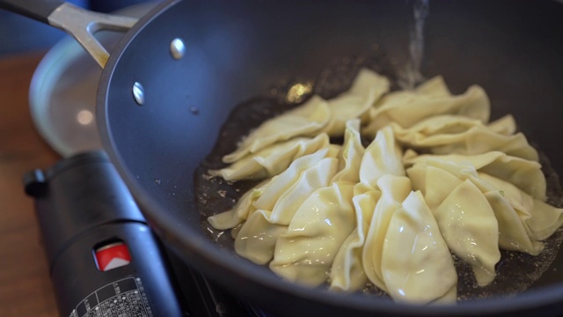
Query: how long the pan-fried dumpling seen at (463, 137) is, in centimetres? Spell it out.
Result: Nine centimetres.
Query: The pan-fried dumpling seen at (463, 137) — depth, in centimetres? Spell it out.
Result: Fifty-two centimetres.
